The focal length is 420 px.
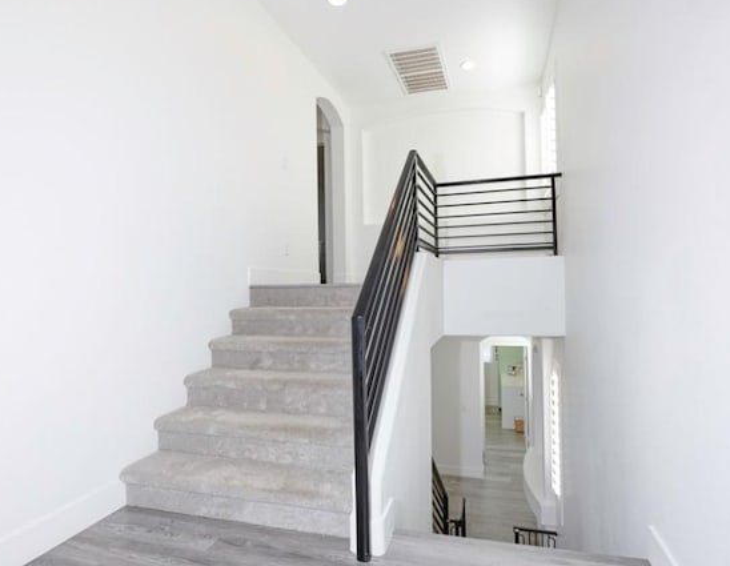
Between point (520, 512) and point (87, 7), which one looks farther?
point (520, 512)

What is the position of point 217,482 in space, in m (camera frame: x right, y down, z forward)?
(-0.70, 0.96, 2.06)

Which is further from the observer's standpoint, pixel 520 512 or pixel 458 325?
pixel 520 512

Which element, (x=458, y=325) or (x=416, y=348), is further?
(x=458, y=325)

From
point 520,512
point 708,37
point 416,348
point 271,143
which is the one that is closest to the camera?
point 708,37

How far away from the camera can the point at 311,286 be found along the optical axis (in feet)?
11.1

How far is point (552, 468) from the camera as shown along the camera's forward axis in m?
5.05

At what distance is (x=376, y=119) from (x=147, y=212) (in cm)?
410

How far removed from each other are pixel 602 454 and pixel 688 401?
1.22 m

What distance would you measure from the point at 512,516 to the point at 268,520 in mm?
5788

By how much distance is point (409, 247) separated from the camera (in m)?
2.87

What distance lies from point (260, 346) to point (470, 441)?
20.2ft

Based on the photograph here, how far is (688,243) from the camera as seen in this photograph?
123 cm

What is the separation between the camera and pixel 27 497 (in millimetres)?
1828

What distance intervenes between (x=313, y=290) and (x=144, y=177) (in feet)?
4.64

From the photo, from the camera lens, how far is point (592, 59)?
235cm

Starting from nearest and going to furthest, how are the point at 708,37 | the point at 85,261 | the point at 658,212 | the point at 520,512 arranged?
1. the point at 708,37
2. the point at 658,212
3. the point at 85,261
4. the point at 520,512

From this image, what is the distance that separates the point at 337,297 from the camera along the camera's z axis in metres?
3.33

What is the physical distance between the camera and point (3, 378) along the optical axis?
176cm

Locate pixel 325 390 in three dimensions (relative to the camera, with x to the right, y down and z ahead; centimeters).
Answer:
(-22, 62, 243)

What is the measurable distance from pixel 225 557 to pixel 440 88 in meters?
5.32

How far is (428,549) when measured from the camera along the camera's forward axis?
5.62 ft

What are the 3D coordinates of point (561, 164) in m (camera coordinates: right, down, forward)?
(1.70, -1.02, 3.53)
